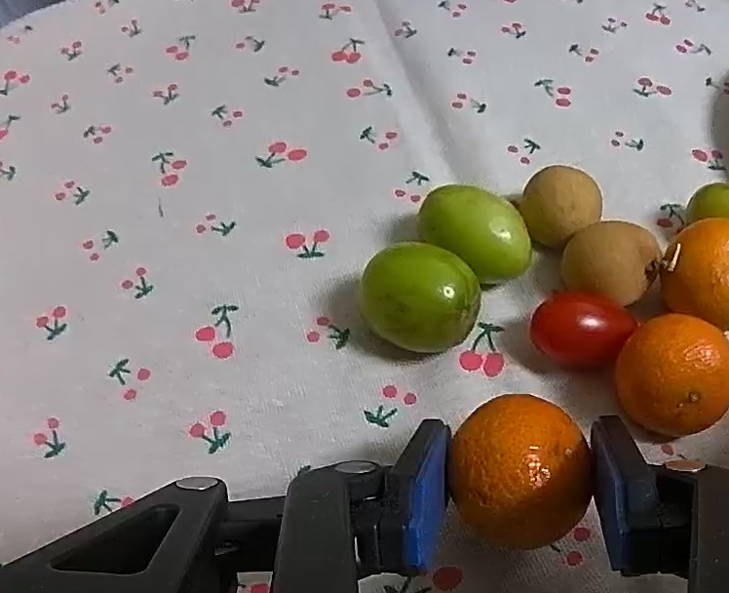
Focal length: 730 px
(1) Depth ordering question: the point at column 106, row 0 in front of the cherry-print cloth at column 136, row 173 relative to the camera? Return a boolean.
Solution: false
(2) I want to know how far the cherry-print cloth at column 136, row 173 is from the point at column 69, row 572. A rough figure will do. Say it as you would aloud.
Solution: two hundred one millimetres
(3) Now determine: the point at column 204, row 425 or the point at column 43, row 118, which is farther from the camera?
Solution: the point at column 43, row 118
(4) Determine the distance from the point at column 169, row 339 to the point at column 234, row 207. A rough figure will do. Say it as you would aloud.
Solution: fifty-five millimetres
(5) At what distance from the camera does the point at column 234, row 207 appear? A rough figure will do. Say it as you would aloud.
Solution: two hundred forty-two millimetres
